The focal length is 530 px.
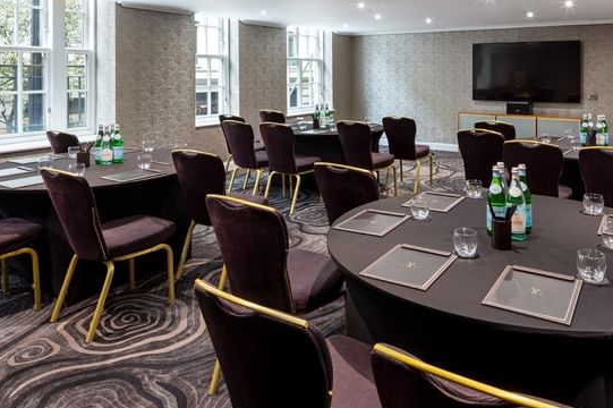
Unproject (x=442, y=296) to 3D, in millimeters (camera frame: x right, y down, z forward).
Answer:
(398, 269, 1535)

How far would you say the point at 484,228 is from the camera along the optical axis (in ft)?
7.15

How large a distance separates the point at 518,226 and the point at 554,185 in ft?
7.13

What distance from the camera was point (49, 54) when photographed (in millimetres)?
6546

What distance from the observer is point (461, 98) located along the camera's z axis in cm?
1039

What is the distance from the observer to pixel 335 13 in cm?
797

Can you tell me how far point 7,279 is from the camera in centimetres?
389

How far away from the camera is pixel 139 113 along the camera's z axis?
7.34m

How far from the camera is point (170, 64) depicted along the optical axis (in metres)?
7.64

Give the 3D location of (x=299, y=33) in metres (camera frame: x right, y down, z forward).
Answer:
(-0.11, -3.39, 10.58)

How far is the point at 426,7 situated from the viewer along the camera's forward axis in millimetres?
7230

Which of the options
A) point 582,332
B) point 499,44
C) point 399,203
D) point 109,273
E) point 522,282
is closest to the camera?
point 582,332

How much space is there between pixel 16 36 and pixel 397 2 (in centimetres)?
448

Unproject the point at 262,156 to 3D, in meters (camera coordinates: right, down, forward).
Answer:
(-0.50, -0.55, 6.32)

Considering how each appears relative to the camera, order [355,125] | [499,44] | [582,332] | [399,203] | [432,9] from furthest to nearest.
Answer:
[499,44]
[432,9]
[355,125]
[399,203]
[582,332]

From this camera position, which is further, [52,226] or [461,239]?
[52,226]

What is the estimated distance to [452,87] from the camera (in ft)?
34.3

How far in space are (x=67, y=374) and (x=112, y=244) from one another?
74 cm

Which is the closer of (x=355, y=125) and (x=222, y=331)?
(x=222, y=331)

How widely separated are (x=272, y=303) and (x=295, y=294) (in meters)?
0.14

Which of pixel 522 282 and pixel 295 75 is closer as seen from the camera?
pixel 522 282

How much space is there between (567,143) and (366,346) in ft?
12.6

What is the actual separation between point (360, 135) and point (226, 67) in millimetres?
4123
